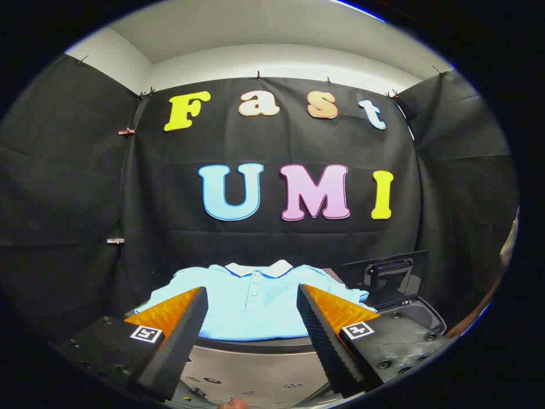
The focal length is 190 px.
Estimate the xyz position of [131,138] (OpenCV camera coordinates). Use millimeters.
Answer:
(-799, -460, 785)

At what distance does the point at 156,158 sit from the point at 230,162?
0.411 metres

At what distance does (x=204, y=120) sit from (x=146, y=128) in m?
0.369

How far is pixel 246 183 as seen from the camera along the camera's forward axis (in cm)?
89.9

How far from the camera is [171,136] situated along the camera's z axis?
0.844 meters

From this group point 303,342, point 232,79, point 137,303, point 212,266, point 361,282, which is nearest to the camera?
point 303,342

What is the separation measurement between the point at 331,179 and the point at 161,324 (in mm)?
965

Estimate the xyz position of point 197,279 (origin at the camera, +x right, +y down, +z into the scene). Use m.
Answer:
(-0.148, 0.175, 0.326)

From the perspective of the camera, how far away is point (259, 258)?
2.924ft

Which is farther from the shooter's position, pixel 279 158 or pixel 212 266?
pixel 279 158

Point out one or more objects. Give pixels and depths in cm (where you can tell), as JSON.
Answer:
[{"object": "light blue polo shirt", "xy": [253, 309], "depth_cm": 24.5}, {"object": "silvery panel", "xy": [253, 372]}]

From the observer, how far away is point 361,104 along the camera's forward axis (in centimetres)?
99.1

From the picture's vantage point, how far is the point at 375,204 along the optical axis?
36.77 inches

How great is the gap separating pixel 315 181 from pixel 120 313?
1365 millimetres

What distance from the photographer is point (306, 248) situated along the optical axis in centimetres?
90.7

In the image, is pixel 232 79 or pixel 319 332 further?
pixel 232 79

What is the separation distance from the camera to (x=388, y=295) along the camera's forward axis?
448 mm

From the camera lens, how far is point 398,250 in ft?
2.985
